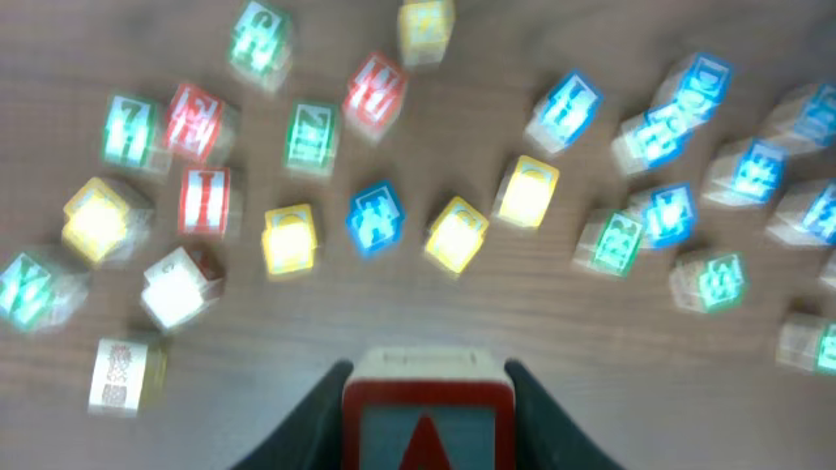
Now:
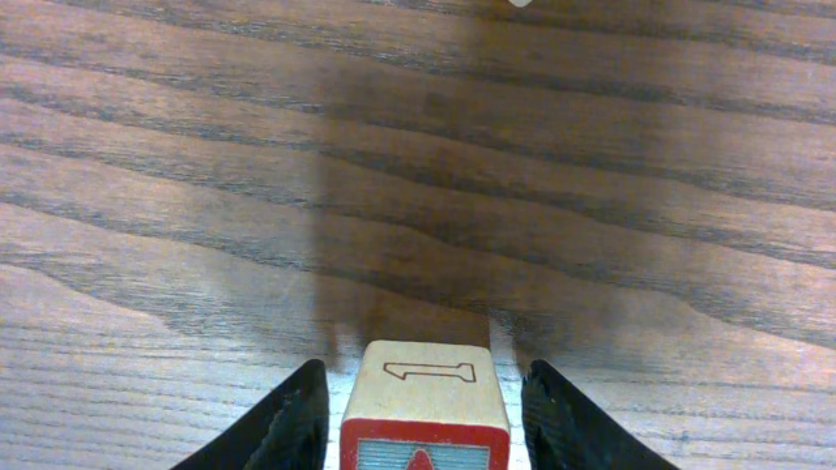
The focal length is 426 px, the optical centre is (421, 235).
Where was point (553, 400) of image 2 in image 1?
on the gripper
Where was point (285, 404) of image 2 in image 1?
on the gripper
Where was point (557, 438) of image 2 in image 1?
on the gripper
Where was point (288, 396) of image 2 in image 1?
on the gripper
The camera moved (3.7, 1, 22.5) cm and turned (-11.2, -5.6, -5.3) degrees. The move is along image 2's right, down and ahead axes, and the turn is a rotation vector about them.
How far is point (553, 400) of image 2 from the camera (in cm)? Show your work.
Same point in image 1: it moves with the camera, so can't triangulate
Depth by eye ≈ 7.5 cm
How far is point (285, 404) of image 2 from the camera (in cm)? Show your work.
Same point in image 1: it moves with the camera, so can't triangulate
Depth by eye ≈ 7.2 cm
